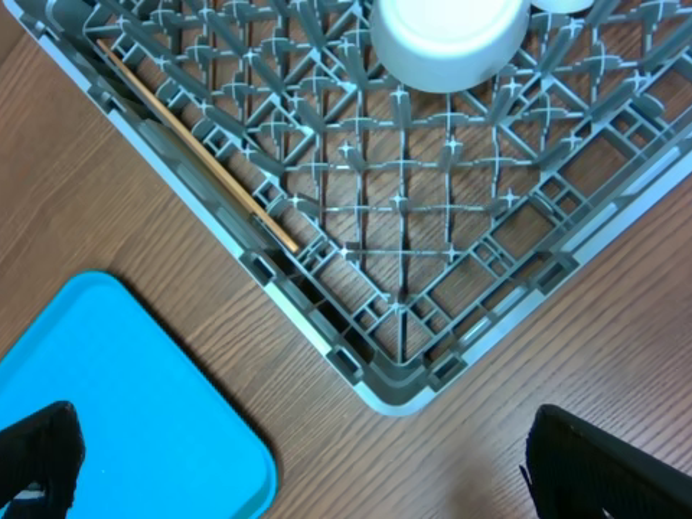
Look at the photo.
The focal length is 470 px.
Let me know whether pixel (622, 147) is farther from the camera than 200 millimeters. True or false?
true

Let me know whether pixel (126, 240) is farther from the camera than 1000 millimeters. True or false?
false

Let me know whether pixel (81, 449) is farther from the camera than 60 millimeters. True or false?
true

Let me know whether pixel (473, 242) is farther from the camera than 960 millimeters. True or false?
false

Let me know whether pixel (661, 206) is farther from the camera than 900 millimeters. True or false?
false

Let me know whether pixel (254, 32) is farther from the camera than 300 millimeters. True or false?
true

